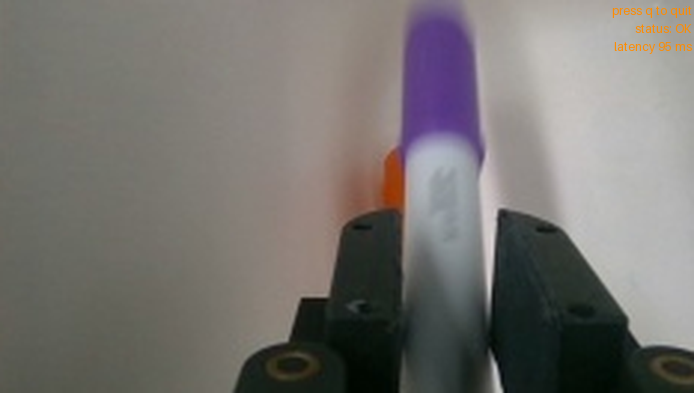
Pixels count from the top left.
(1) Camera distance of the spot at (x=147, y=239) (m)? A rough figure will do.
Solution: 0.09m
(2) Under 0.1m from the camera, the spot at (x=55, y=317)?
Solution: Yep
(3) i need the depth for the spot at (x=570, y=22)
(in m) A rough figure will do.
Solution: 0.19m
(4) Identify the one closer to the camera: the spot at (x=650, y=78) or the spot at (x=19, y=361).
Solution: The spot at (x=19, y=361)
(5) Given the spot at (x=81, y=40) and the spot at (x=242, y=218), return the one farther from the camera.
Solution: The spot at (x=242, y=218)
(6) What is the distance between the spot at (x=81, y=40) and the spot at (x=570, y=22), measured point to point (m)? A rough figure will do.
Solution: 0.15m
